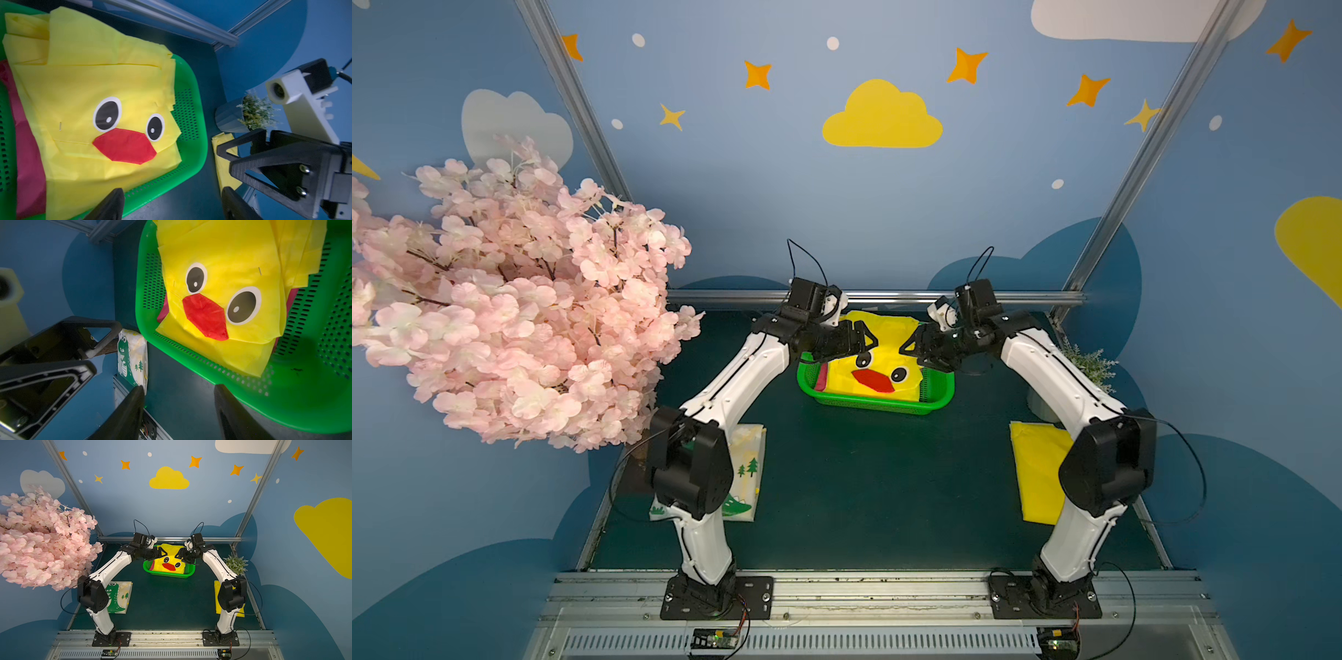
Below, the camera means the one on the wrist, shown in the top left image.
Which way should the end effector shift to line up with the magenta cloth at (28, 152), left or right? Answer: left
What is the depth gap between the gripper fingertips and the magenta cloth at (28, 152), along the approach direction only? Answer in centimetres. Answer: 6.7cm more.
